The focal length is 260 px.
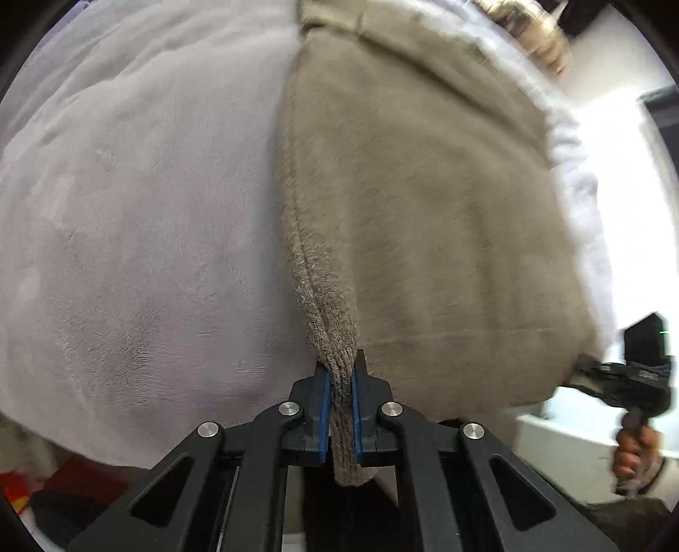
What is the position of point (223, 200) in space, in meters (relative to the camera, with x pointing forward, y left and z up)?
(0.121, 0.062, 0.046)

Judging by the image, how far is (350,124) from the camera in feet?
0.471

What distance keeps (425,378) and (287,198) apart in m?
0.120

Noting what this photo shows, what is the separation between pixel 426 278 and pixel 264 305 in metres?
0.089

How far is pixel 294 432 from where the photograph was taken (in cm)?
6.7

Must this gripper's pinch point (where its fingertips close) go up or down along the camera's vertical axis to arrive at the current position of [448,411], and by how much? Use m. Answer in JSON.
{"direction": "down", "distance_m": 0.043}

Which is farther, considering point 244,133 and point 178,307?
point 244,133

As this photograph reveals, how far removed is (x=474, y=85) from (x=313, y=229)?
27.7 centimetres

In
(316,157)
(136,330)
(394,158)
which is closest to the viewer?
(136,330)

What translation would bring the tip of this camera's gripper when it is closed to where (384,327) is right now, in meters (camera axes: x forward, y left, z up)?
(0.005, -0.022, 0.014)

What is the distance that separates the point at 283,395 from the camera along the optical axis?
121 millimetres

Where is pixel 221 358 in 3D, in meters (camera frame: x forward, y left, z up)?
(0.112, 0.058, -0.033)

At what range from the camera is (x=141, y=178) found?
10.3 cm

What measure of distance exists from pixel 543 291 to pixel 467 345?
11.1cm

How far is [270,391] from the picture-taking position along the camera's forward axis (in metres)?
0.119

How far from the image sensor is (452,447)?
60mm

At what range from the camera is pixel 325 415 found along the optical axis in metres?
0.074

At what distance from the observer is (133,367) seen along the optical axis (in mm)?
94

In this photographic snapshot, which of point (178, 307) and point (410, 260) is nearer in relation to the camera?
point (178, 307)

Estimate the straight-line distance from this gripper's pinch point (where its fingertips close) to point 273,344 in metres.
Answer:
0.035

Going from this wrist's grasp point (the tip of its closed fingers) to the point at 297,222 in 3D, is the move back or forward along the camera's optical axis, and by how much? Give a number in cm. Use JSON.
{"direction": "back", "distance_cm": 2.1}

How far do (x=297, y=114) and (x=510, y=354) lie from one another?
8.50 inches

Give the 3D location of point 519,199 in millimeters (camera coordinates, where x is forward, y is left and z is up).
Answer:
(196, -167, 84)

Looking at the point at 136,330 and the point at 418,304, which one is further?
the point at 418,304

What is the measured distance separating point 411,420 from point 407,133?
176 millimetres

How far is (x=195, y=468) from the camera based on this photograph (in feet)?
0.149

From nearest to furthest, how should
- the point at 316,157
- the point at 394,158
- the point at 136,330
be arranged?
the point at 136,330
the point at 316,157
the point at 394,158
